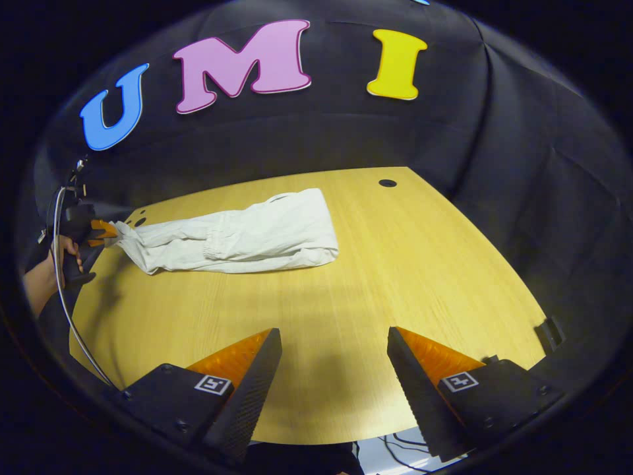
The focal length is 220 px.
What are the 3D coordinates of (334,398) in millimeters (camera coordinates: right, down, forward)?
(17, 225, 187)

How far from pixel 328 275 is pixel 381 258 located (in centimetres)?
10.3

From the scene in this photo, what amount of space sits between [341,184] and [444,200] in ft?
0.996

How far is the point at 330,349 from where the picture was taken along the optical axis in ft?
0.804

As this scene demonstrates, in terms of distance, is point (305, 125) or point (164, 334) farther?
point (305, 125)

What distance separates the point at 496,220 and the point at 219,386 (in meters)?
0.805

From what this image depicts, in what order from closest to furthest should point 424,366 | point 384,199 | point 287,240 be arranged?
point 424,366, point 287,240, point 384,199

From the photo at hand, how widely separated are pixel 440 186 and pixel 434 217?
0.333 meters

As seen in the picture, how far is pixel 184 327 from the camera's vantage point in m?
0.279

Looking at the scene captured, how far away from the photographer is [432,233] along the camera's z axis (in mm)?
405

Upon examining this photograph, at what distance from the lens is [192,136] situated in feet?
1.570

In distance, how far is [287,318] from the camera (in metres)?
0.291

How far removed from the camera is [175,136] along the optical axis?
1.508ft

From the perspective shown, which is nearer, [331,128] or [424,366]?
[424,366]

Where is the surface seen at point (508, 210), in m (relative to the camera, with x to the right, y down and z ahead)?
(0.614, -0.108, 0.468)

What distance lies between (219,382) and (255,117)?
0.622 meters

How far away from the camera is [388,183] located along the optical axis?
596 millimetres

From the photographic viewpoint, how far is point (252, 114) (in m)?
0.469

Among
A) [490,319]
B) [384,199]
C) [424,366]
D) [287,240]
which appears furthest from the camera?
[384,199]

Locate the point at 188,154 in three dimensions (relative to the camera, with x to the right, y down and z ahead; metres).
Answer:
(-0.404, -0.295, 0.523)

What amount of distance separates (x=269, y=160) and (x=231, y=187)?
0.163 m

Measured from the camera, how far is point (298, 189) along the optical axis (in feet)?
1.967
